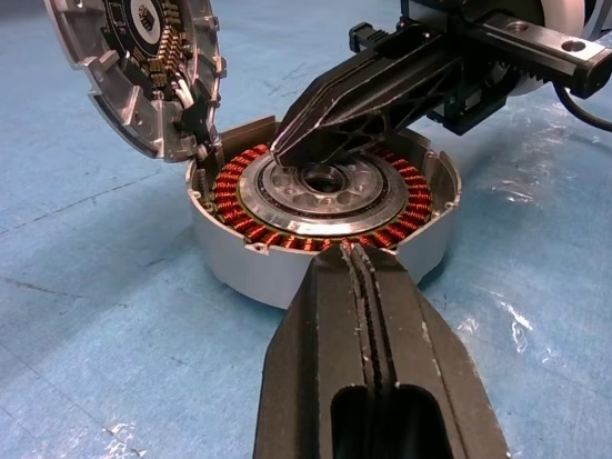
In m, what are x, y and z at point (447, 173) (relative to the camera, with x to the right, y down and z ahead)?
(0.050, -0.020, 0.155)

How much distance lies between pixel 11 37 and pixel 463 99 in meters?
0.428

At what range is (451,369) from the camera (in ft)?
0.207

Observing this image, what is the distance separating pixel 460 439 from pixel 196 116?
0.447 feet

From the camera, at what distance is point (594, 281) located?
0.522 ft

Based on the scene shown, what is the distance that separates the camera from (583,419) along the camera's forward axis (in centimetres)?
11.6

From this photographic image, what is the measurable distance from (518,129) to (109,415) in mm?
258

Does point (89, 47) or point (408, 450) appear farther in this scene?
point (89, 47)

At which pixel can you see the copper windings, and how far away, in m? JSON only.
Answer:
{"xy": [417, 193], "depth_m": 0.155}

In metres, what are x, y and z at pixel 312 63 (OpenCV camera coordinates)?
(0.005, -0.133, 0.351)

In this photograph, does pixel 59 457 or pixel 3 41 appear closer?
pixel 59 457

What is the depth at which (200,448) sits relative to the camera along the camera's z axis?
0.110 metres

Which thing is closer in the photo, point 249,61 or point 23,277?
point 23,277

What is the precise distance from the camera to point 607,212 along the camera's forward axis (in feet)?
0.640

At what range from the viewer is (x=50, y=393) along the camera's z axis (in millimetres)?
121

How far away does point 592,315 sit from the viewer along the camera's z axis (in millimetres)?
146

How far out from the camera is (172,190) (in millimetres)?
200

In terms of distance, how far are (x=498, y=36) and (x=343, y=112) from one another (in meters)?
0.053
